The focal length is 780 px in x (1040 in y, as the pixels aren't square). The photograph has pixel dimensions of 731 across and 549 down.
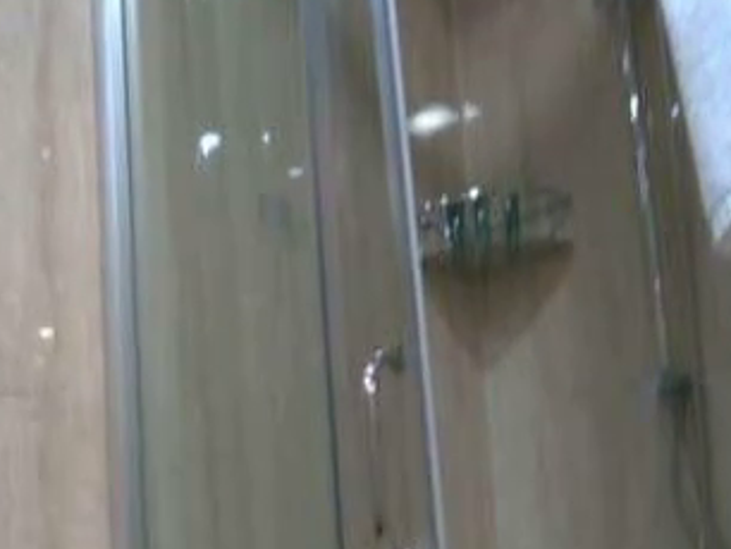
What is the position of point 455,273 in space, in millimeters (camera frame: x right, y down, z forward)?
(175, 2, 1616)

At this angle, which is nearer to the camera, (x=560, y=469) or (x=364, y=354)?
(x=364, y=354)

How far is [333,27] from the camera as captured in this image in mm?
824

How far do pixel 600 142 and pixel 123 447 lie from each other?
3.219 feet

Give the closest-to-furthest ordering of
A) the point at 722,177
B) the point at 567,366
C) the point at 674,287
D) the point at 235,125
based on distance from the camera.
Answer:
the point at 722,177 → the point at 235,125 → the point at 674,287 → the point at 567,366

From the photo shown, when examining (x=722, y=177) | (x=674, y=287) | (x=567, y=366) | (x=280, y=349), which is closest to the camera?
(x=722, y=177)

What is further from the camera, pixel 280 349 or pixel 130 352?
pixel 130 352

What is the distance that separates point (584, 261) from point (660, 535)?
15.64 inches

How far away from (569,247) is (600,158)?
0.428 feet

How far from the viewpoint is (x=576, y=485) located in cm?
147.6

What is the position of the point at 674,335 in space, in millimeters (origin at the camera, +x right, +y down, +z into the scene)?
(513, 81, 1369)

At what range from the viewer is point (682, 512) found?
1.34 meters

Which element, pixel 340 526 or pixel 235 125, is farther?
pixel 235 125

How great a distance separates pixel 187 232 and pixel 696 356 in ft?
2.81

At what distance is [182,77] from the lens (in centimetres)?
108.9

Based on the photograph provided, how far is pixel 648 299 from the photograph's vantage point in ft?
4.65

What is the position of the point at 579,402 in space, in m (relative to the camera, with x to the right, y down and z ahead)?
(0.393, 0.182, 1.493)

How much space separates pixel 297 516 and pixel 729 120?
462 millimetres

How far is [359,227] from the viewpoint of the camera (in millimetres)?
776

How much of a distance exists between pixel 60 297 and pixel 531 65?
1.03 m

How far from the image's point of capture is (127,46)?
1.09 metres

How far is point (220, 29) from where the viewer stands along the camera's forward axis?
1036 mm

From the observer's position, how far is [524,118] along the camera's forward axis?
1641 mm
